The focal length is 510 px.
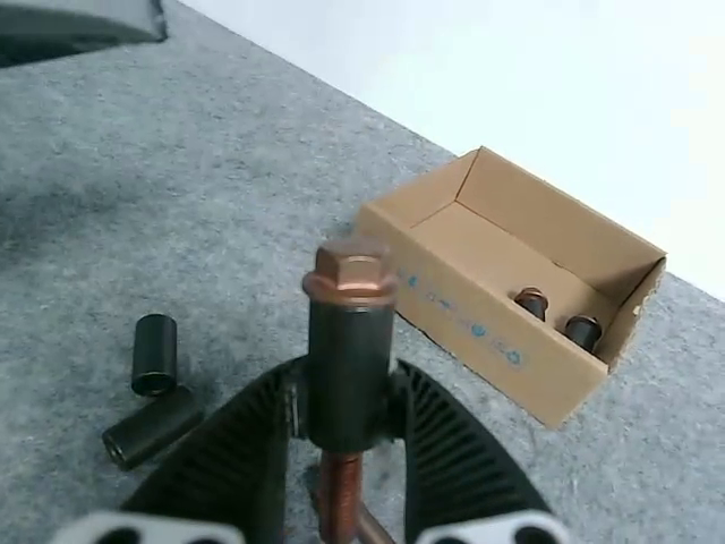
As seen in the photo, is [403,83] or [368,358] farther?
[403,83]

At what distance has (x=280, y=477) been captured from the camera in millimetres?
93

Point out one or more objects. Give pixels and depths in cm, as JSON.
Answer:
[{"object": "copper bolt", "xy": [350, 272], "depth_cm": 10.5}, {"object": "cardboard box", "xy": [476, 323], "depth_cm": 26.5}, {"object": "black sleeve", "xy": [348, 370], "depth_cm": 10.8}]

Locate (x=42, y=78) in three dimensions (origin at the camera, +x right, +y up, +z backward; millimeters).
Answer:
(-254, 148, -389)

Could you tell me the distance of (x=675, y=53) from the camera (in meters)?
0.368

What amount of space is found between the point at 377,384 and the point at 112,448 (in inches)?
5.14

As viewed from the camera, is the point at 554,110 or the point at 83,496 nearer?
the point at 83,496

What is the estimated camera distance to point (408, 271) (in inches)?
10.97

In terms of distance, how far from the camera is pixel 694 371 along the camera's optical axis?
1.099 ft

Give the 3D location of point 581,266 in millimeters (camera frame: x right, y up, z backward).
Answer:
(150, 4, -373)

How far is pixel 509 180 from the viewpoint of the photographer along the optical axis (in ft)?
1.243

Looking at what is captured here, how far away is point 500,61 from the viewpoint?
437 millimetres

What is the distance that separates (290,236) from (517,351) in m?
0.157

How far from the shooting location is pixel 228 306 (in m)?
0.268

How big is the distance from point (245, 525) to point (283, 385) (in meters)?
0.036

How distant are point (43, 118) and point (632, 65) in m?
0.425

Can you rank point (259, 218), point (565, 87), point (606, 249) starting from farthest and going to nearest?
point (565, 87)
point (606, 249)
point (259, 218)

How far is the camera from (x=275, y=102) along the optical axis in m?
0.467
